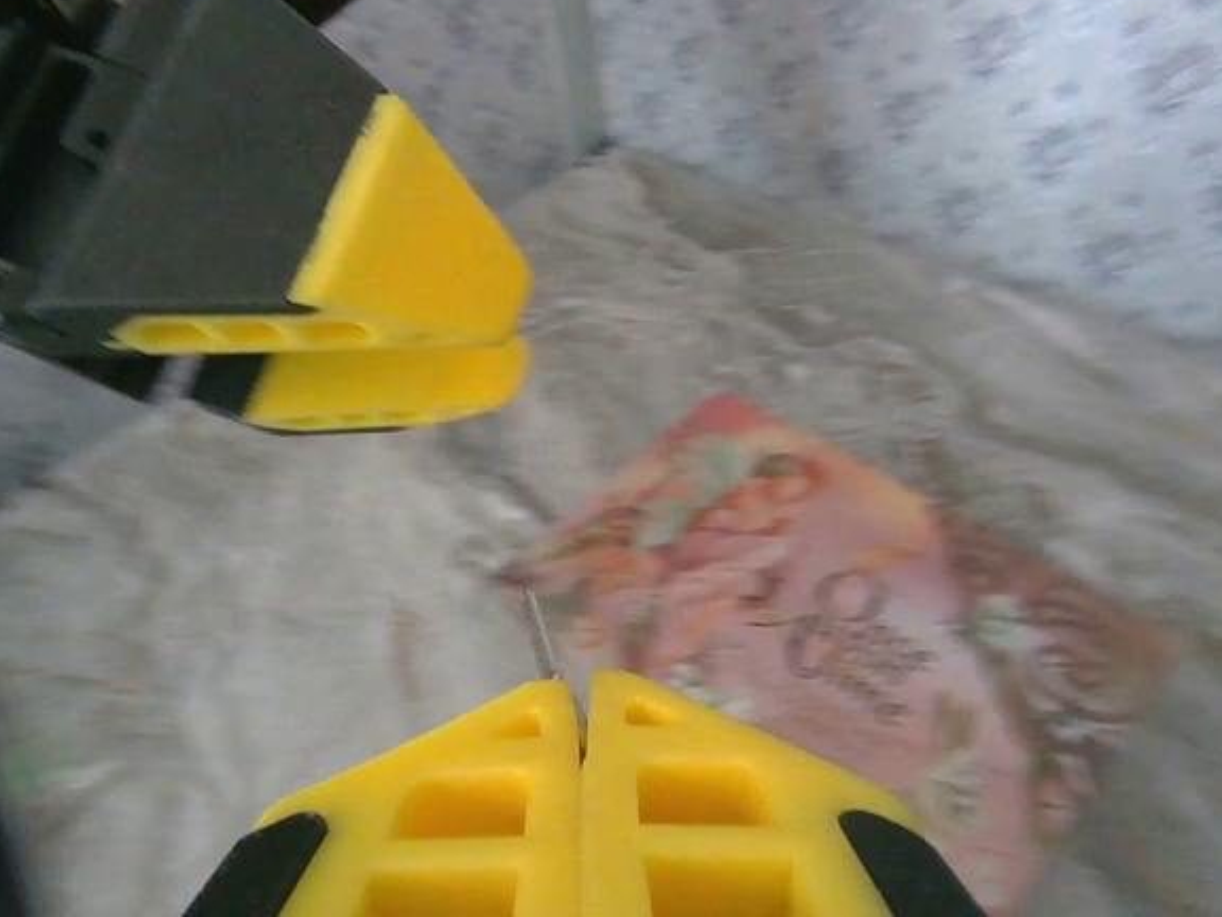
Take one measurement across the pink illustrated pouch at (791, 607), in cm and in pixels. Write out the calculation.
Actual size ~ 24.0 cm
Edges: (597, 495), (1093, 781)
Size in pixels = sqrt((1093 - 597)**2 + (781 - 495)**2) = 573 px
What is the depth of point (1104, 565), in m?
0.46
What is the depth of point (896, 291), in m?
0.65
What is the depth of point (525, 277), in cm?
14.0
